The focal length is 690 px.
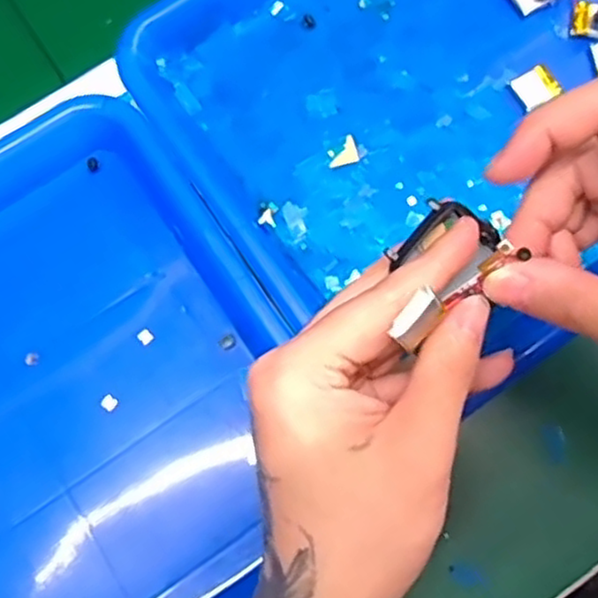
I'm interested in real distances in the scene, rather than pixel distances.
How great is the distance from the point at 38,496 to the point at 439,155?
9.76 inches

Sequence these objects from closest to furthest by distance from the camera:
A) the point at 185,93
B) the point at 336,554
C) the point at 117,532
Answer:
1. the point at 336,554
2. the point at 117,532
3. the point at 185,93

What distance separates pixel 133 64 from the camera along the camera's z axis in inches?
13.26

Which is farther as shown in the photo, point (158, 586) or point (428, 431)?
point (158, 586)

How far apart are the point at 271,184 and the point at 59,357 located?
0.431ft

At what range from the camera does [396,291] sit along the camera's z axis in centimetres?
21.9

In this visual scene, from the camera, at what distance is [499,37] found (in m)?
0.354

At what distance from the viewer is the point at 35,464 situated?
325 mm

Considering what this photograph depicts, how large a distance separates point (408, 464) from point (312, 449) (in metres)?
0.030

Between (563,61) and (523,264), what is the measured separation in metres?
0.174

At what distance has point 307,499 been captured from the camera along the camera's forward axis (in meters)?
0.212

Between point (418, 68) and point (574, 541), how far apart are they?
0.781 feet

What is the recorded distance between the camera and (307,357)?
0.213 m

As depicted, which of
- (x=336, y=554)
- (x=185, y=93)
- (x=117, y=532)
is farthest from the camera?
(x=185, y=93)

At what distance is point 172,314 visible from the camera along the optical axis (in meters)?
0.337

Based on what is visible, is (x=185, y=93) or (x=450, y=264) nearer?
(x=450, y=264)

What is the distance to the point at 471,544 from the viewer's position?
313 millimetres

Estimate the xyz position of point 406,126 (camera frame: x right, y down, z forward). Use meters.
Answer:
(0.055, -0.088, 0.345)

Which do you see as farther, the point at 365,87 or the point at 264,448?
the point at 365,87

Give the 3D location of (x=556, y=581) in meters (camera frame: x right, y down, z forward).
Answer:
(0.113, 0.122, 0.307)

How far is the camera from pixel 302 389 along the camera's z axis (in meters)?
0.212

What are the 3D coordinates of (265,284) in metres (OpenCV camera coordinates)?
(-0.015, -0.007, 0.314)

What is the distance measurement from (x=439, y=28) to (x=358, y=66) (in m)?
0.049
